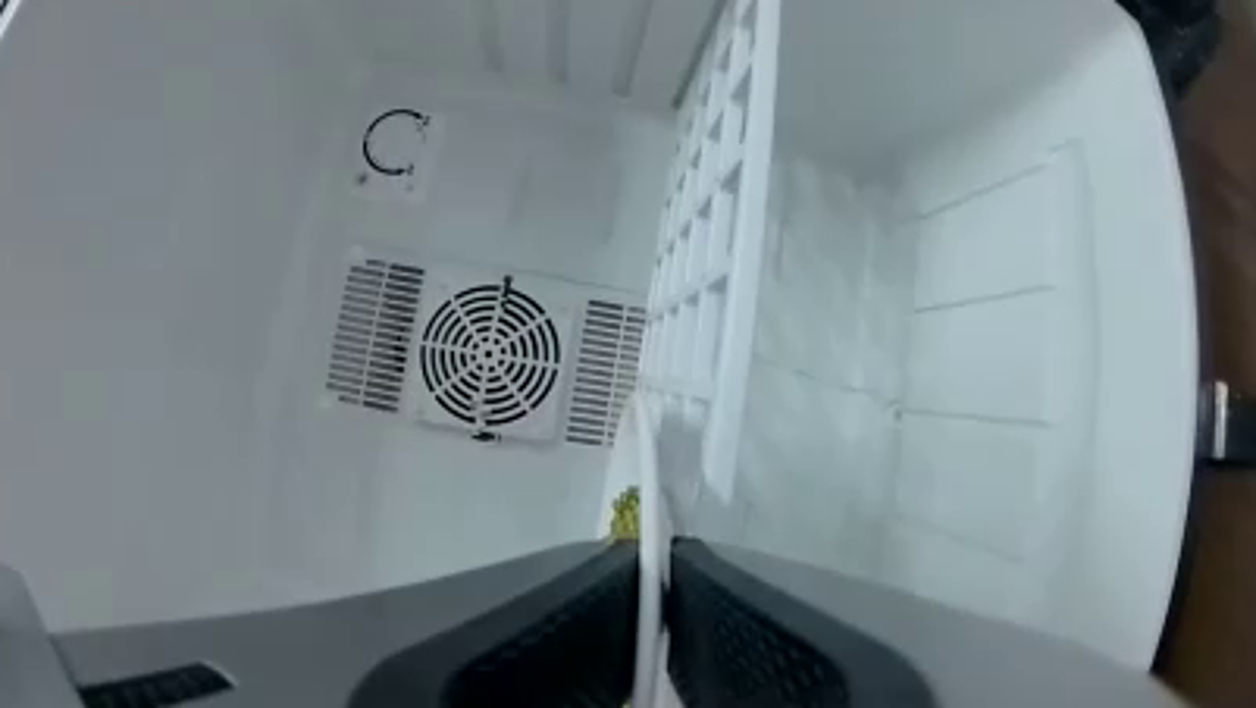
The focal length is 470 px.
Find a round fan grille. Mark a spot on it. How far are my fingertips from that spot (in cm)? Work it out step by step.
Where the fingertips would meet: at (633, 540), depth ≈ 10.7 cm
Round fan grille: at (487, 346), depth ≈ 26.5 cm
Forward = object depth - fingertip depth = 26.5 - 10.7 = 15.8 cm
Right of the fingertips ≈ -9.5 cm
Down from the fingertips ≈ -3.6 cm
Distance = sqrt(forward^2 + right^2 + down^2) = sqrt(15.8^2 + (-9.5)^2 + (-3.6)^2) = 18.8 cm
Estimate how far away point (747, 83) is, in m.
0.148
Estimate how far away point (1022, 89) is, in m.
0.199
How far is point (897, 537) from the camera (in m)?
0.260
